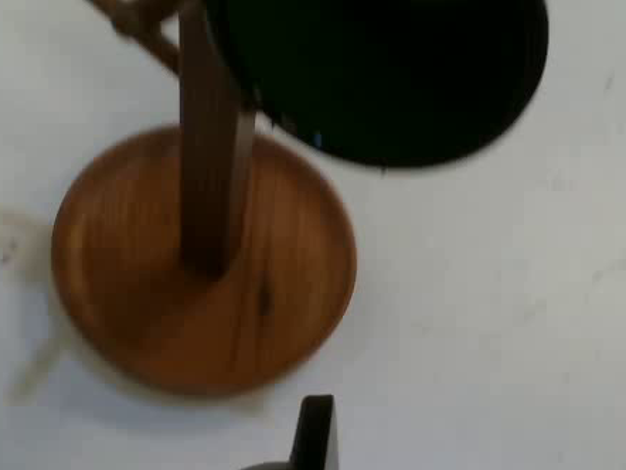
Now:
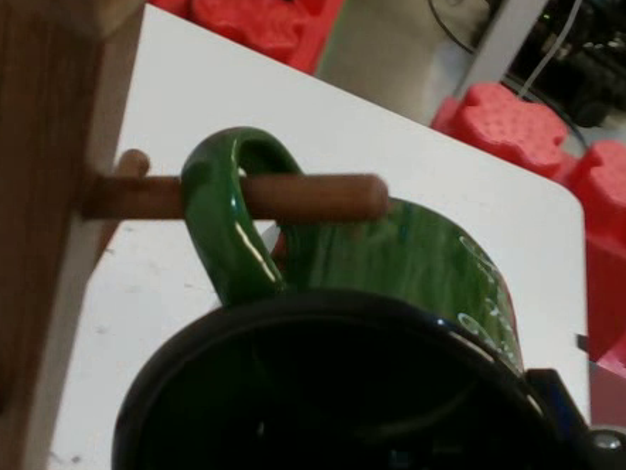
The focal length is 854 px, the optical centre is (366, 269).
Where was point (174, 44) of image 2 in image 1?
out of view
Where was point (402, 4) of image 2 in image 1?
out of view
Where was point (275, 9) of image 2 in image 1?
out of view
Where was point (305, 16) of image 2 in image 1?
out of view
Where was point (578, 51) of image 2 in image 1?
out of view
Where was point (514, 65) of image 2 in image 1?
out of view
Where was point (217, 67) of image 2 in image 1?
out of view
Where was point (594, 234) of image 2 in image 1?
out of view
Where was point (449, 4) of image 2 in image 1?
out of view
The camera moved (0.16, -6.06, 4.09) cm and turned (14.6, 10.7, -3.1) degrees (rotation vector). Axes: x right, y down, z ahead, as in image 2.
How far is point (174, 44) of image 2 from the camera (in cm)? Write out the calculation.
Same point in image 1: out of view, so can't triangulate
Depth: about 74.2 cm
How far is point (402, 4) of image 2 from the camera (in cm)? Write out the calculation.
Same point in image 1: out of view, so can't triangulate
Depth: about 235.6 cm
